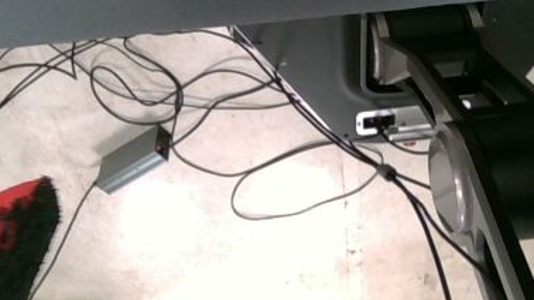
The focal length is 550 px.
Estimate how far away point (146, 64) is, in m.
1.279
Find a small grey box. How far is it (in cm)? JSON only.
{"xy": [141, 153], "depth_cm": 137.1}
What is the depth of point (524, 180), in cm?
48.3
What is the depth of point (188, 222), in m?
1.627
